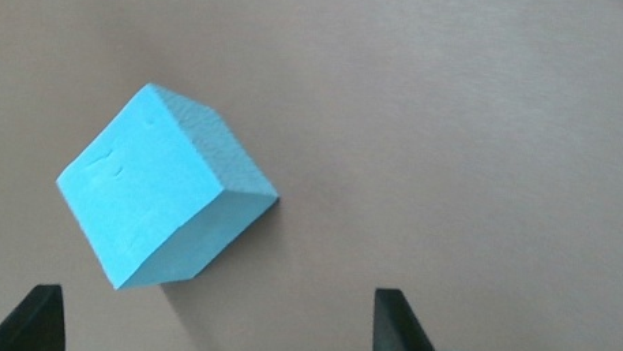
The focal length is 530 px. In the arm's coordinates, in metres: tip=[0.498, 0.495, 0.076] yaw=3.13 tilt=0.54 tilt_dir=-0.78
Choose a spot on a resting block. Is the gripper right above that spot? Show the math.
Resting block: at (165, 187)
Going straight down, the gripper lands at: (310, 279)
Error right in the picture: about -0.040 m
Error up in the picture: about 0.040 m
Picture right, in the arm's axes = (cos(yaw), sin(yaw)) = (cos(3.13), sin(3.13)) = (-1.000, 0.012)
Picture up, in the arm's axes = (-sin(yaw), cos(yaw)) = (-0.012, -1.000)
Move = error right * picture right + error up * picture up = -0.040 * (-1.000, 0.012) + 0.040 * (-0.012, -1.000) = (0.040, -0.040) m
Goal = tip + move = (0.498, 0.495) + (0.040, -0.040) = (0.538, 0.455) m
Length of the move = sqrt(0.040^2 + (-0.040)^2) = 0.057 m
Lined up (within 0.02 m)? 0.057 >= 0.02, so no
